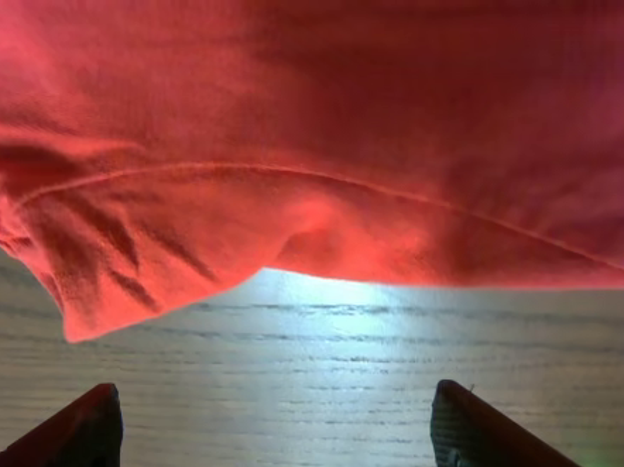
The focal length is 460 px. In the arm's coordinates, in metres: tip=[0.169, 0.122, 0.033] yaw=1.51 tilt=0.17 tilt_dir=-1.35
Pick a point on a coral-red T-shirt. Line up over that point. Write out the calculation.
Coral-red T-shirt: at (319, 141)
Where the gripper would land: (300, 292)
Gap right in the picture ≈ 0.005 m
Gap up in the picture ≈ 0.048 m
Picture right, in the arm's axes = (cos(yaw), sin(yaw)) = (cos(1.51), sin(1.51)) = (0.061, 0.998)
Picture up, in the arm's axes = (-sin(yaw), cos(yaw)) = (-0.998, 0.061)
Move = gap right × picture right + gap up × picture up = 0.005 × (0.061, 0.998) + 0.048 × (-0.998, 0.061) = (-0.048, 0.008) m
Goal = tip + move = (0.169, 0.122) + (-0.048, 0.008) = (0.121, 0.130) m
Length of the move = √((-0.048)² + 0.008²) = 0.049 m
Lined up to begin with (within 0.02 m)? 0.049 ≥ 0.02, so no
